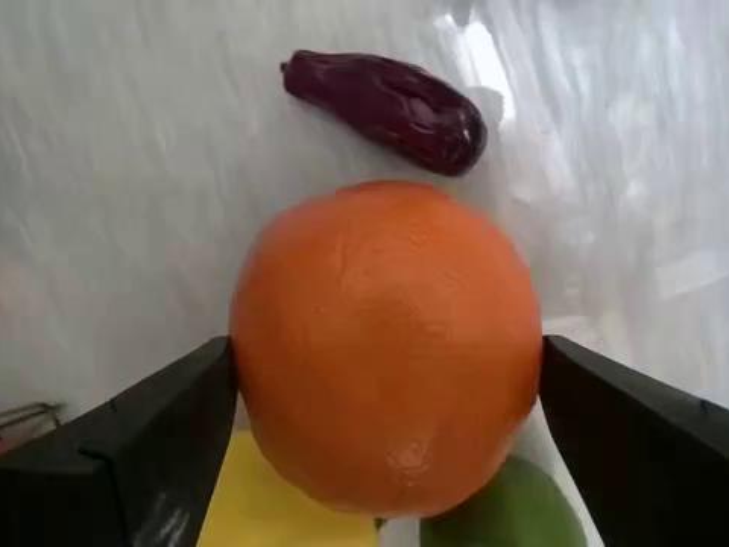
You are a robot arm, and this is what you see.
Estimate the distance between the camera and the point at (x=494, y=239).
100 millimetres
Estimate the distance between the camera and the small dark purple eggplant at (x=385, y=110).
120 millimetres
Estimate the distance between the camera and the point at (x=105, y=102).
141 millimetres
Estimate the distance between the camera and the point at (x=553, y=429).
99 millimetres
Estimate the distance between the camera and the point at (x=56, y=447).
58 millimetres
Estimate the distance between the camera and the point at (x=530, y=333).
96 millimetres
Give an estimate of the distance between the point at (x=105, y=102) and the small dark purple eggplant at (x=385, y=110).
84 millimetres
